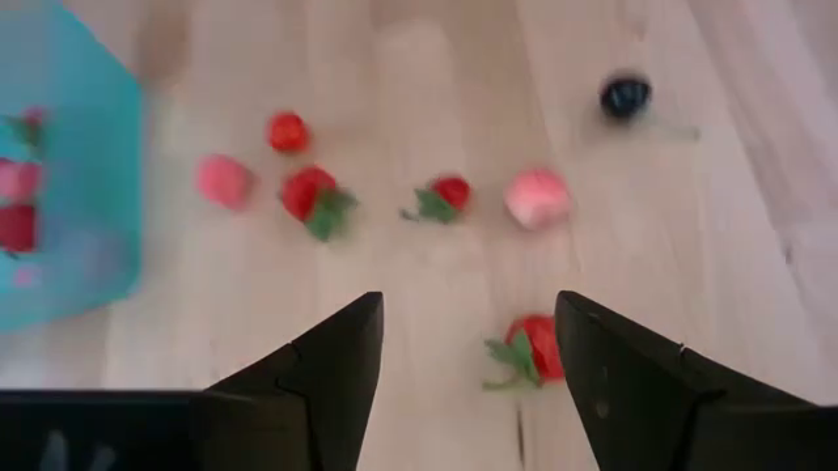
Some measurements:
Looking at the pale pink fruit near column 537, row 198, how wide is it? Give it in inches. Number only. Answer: 1.2
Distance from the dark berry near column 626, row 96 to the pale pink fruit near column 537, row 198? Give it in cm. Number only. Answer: 7.6
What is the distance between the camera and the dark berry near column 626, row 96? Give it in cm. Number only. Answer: 21.8
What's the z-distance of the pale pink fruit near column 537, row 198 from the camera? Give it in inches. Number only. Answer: 8.0
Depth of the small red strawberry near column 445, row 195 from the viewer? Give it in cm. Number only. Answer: 21.9
